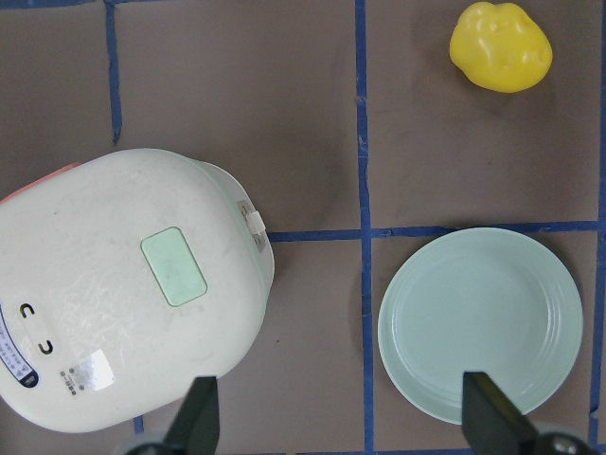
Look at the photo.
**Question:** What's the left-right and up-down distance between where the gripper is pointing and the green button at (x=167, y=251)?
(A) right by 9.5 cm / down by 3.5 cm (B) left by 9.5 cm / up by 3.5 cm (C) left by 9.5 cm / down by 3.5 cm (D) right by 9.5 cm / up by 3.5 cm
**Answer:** (B)

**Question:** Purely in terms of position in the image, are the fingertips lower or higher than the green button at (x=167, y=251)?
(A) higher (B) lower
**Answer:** (B)

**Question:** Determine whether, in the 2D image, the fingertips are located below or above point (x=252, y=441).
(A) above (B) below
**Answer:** (A)

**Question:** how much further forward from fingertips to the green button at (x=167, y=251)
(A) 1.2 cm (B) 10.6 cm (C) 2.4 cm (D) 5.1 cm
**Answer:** (B)

